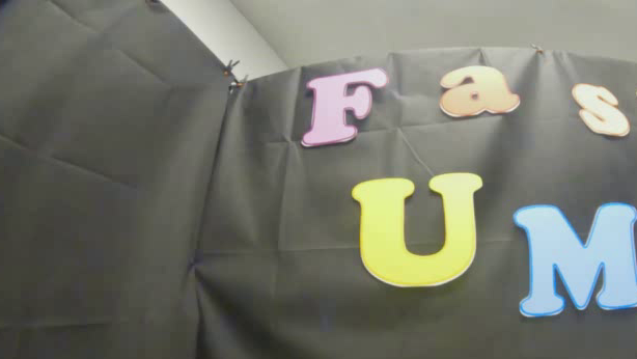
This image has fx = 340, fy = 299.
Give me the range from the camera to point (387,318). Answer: approximately 30.0 inches
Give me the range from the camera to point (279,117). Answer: approximately 49.2 inches
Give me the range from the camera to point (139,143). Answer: approximately 35.4 inches
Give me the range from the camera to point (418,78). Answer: approximately 44.6 inches
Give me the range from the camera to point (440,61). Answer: approximately 45.3 inches
